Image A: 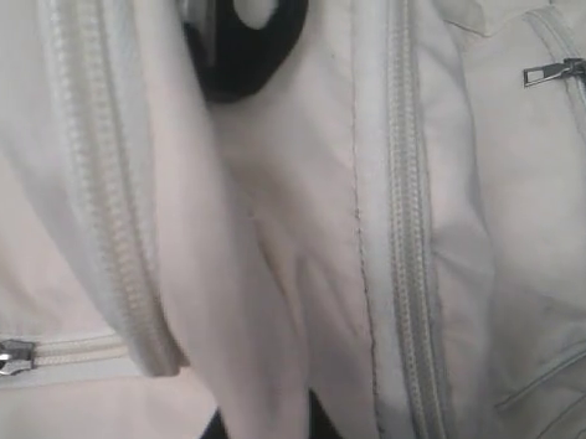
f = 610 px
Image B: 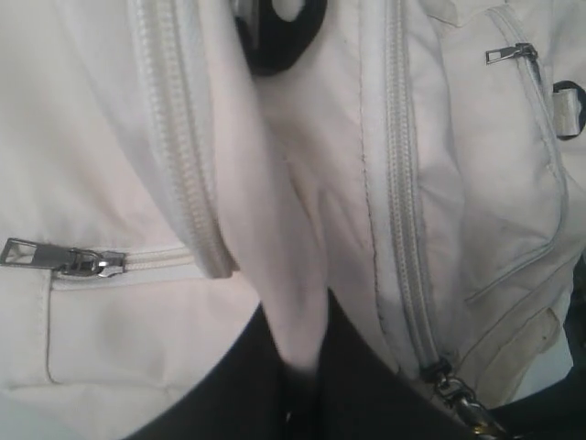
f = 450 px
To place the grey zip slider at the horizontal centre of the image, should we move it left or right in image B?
left
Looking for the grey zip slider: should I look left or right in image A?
right
